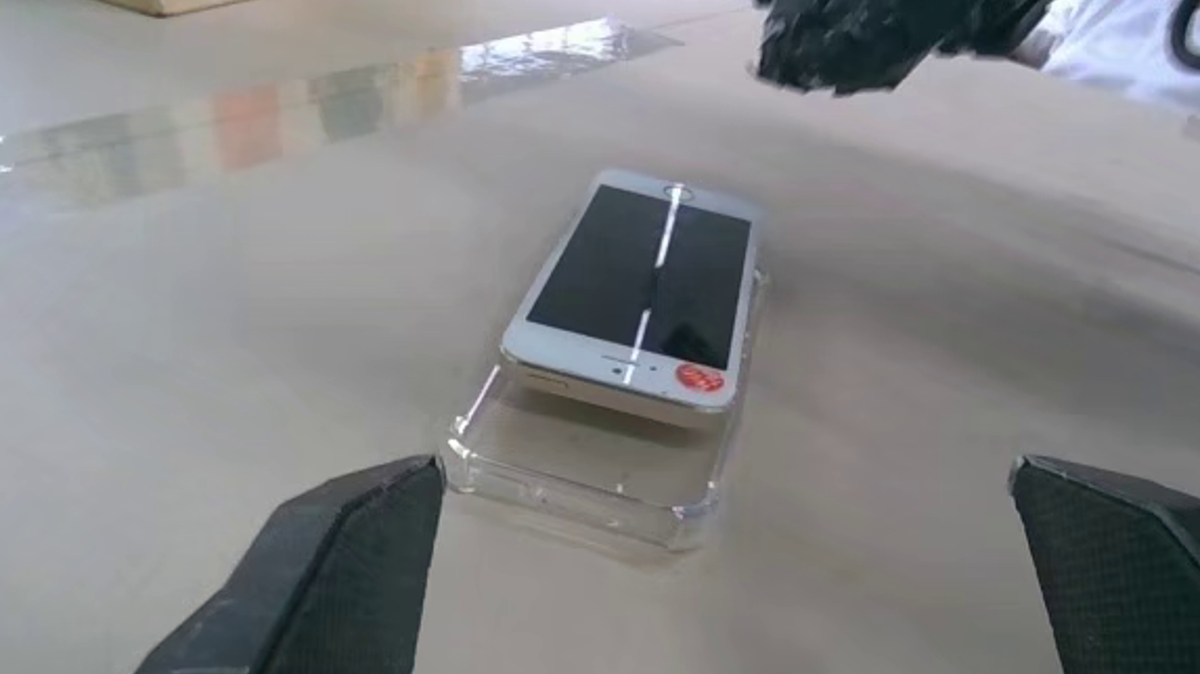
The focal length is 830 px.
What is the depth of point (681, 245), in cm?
25.6
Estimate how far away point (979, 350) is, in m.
0.271
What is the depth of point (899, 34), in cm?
17.4
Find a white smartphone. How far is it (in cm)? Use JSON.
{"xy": [631, 321], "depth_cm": 21.8}
